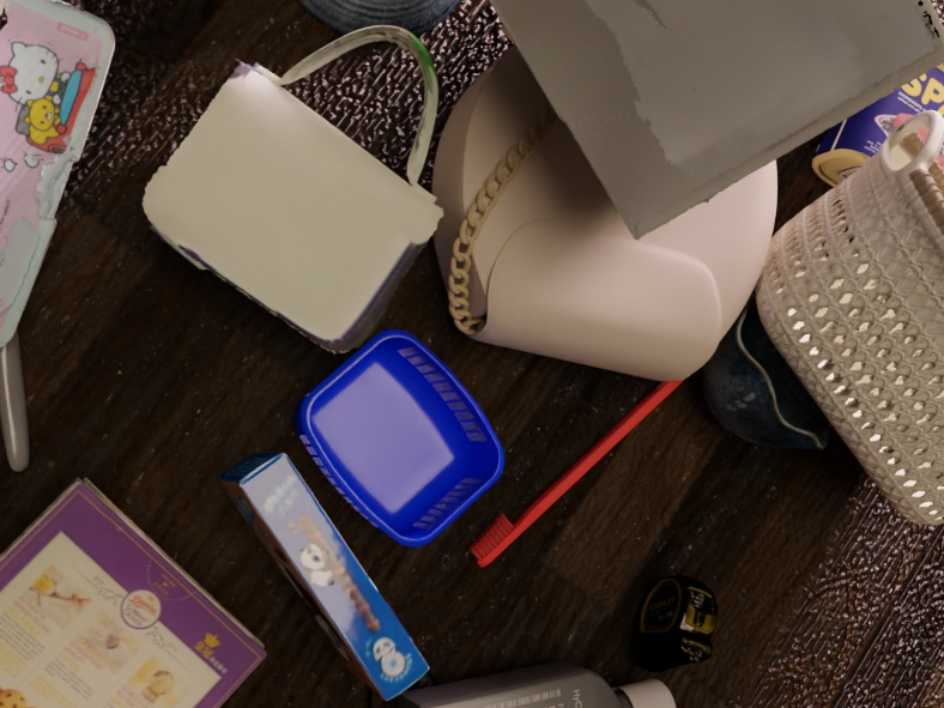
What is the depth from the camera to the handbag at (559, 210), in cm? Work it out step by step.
Edges: (435, 156), (752, 293)
True span across the view ≈ 21.5 cm
Span in the image = √((752 - 435)² + (293 - 156)²) = 345 px
Focal length ≈ 1100 px
Distance = focal length · true span / span in the image = 1100 · 21.5 / 345 = 68.6 cm
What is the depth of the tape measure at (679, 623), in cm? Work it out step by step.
Edges: (675, 574), (675, 668)
True span across the view ≈ 6.1 cm
Span in the image = 668 - 574 = 94 px
Distance = focal length · true span / span in the image = 1100 · 6.1 / 94 = 71.4 cm
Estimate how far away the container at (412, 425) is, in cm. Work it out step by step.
Edges: (335, 368), (464, 511)
True span across the view ≈ 11.8 cm
Span in the image = √((464 - 335)² + (511 - 368)²) = 193 px
Distance = focal length · true span / span in the image = 1100 · 11.8 / 193 = 67.3 cm
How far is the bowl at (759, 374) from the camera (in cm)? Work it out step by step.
Edges: (741, 311), (826, 448)
True span across the view ≈ 10.7 cm
Span in the image = √((826 - 741)² + (448 - 311)²) = 161 px
Distance = focal length · true span / span in the image = 1100 · 10.7 / 161 = 73.1 cm
